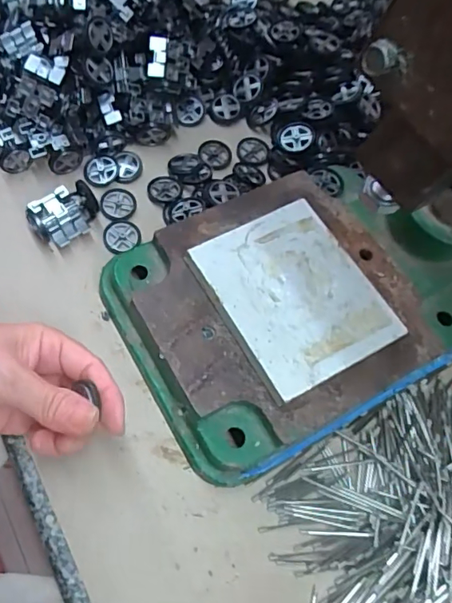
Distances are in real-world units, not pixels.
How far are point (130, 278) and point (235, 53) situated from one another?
240 millimetres

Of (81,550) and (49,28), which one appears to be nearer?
(81,550)

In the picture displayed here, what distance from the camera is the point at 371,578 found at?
1.018 feet

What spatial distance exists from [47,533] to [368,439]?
0.682 feet

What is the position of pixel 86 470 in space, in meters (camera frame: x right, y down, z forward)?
(-0.089, 0.103, 0.290)

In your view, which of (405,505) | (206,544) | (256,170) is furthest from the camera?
(256,170)

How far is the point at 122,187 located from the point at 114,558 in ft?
0.840

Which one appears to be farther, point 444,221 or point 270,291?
point 444,221

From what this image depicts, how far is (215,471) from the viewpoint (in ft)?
0.977

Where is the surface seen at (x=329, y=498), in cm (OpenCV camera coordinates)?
(5.6, 11.9, 32.2)

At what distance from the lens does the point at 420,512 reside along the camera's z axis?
0.327 m

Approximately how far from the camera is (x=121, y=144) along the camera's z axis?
373 mm

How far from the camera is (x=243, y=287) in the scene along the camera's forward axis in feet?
1.013

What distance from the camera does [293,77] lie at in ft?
1.418

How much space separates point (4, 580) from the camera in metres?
0.449

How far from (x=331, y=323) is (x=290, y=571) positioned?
14.5 centimetres

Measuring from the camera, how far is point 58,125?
35.5cm

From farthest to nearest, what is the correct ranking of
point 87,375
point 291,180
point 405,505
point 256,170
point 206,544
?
point 256,170, point 291,180, point 405,505, point 206,544, point 87,375

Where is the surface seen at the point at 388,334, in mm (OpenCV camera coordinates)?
(89, 18, 321)

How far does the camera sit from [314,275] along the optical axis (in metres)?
0.325

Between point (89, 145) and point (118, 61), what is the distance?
7.3 centimetres

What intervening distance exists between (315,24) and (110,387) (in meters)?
0.391

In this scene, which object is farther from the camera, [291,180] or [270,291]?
[291,180]
